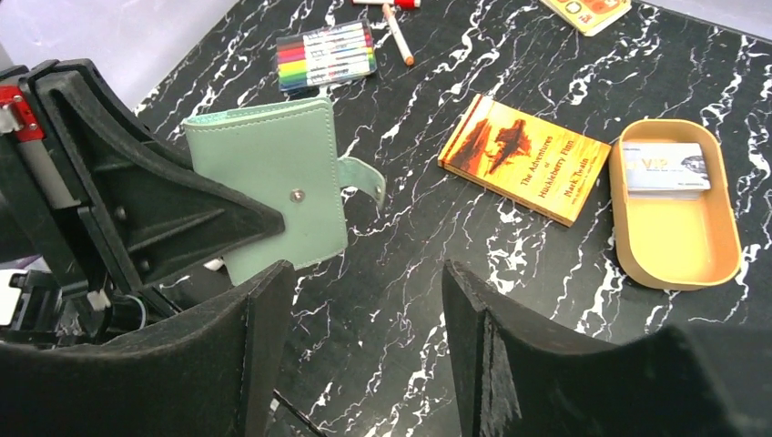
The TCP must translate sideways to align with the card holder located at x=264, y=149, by 5.4 cm to the left.
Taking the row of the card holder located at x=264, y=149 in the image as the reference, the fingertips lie below it.
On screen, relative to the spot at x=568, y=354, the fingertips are higher.
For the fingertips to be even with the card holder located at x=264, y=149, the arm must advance 7.8 cm.
